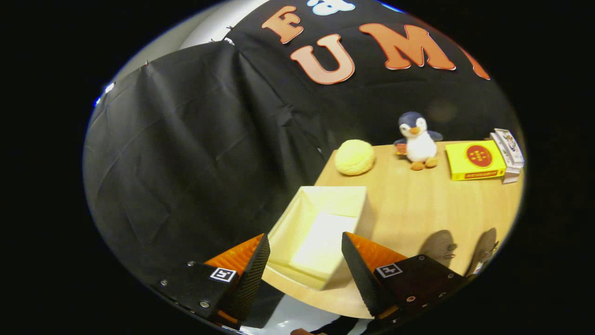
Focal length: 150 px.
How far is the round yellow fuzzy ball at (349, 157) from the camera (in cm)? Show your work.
Physical size ≈ 17.1 cm
Edges: (333, 157), (375, 157)
Apparent size = 375 − 333 = 42 px
Distance = focal length × physical size ÷ apparent size = 150 × 17.1 ÷ 42 = 61.1 cm
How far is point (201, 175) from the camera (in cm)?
61.0
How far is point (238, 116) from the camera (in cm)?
75.8
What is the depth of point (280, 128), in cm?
98.6
